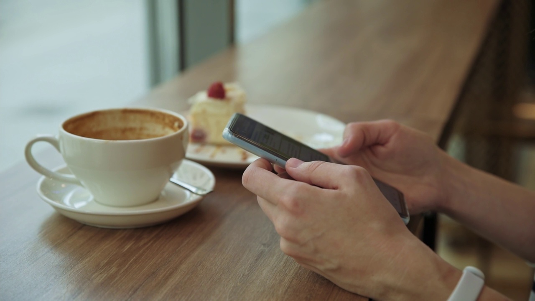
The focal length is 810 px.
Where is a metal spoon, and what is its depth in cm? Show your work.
Pixel: (190, 187)
Edge pixels: (169, 179), (209, 192)
Apparent size = √((209 − 169)² + (192 − 179)²) = 42 px
True size ≈ 3.6 cm
Distance = focal length × true size ÷ apparent size = 810 × 3.6 ÷ 42 = 69.4 cm
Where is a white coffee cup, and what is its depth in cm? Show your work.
Pixel: (119, 153)
Edge pixels: (26, 159), (185, 148)
Apparent size = √((185 − 26)² + (159 − 148)²) = 159 px
True size ≈ 12.6 cm
Distance = focal length × true size ÷ apparent size = 810 × 12.6 ÷ 159 = 64.2 cm
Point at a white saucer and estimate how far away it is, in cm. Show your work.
Pixel: (127, 215)
Edge pixels: (45, 201), (213, 186)
Apparent size = √((213 − 45)² + (201 − 186)²) = 169 px
True size ≈ 13.7 cm
Distance = focal length × true size ÷ apparent size = 810 × 13.7 ÷ 169 = 65.7 cm
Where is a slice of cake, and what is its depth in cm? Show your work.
Pixel: (214, 112)
Edge pixels: (193, 142), (235, 83)
Apparent size = √((235 − 193)² + (142 − 83)²) = 72 px
True size ≈ 7.5 cm
Distance = focal length × true size ÷ apparent size = 810 × 7.5 ÷ 72 = 84.4 cm
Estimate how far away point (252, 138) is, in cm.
61.9
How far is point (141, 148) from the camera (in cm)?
62.0
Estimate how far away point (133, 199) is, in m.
0.65
